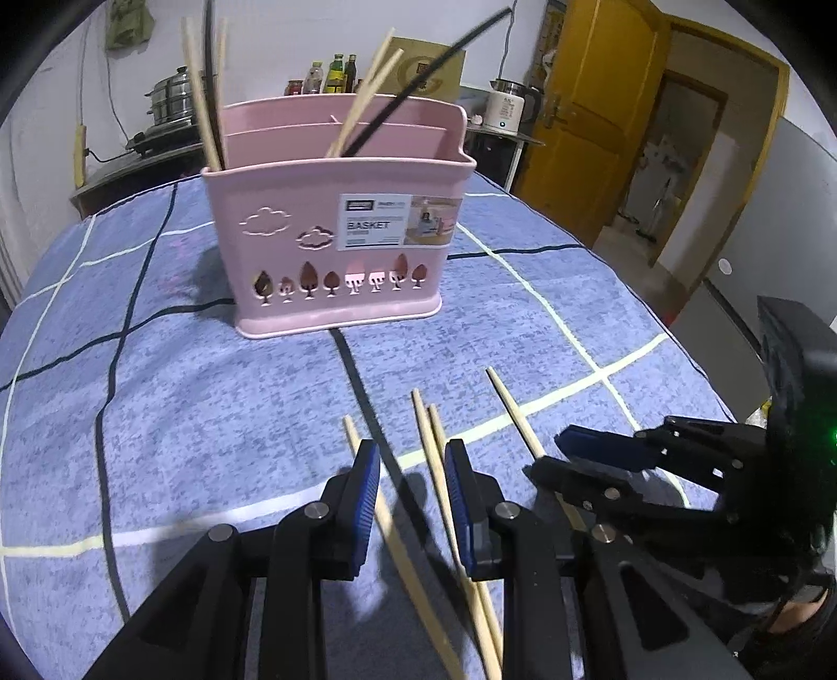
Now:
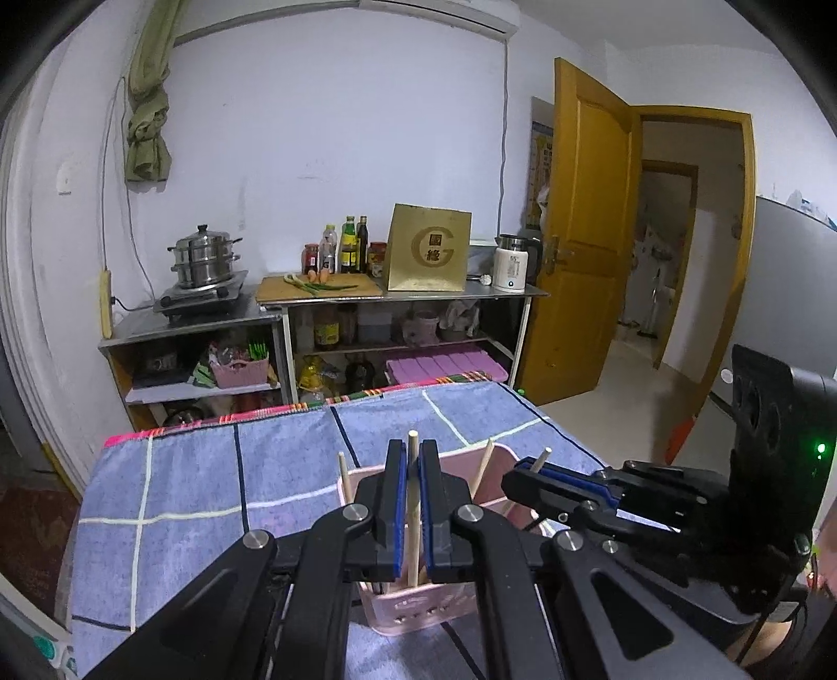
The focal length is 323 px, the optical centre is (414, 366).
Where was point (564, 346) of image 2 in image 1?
[555, 205]
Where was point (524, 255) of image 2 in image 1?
[520, 100]
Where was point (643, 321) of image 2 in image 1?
[643, 221]
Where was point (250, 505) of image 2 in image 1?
[164, 234]
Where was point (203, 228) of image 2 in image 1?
[182, 69]
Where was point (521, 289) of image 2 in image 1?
[513, 131]
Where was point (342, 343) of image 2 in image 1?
hidden
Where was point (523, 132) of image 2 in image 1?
[537, 3]
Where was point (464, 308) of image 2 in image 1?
hidden
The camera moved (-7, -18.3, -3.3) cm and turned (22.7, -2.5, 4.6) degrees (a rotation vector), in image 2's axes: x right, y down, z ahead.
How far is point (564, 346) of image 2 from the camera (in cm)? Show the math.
In image 1: (555, 205)
Lens distortion: too large to triangulate
Depth by eye ~ 166.7 cm
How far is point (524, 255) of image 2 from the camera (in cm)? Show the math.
In image 1: (520, 100)
Lens distortion: too large to triangulate
Depth by eye ~ 121.3 cm
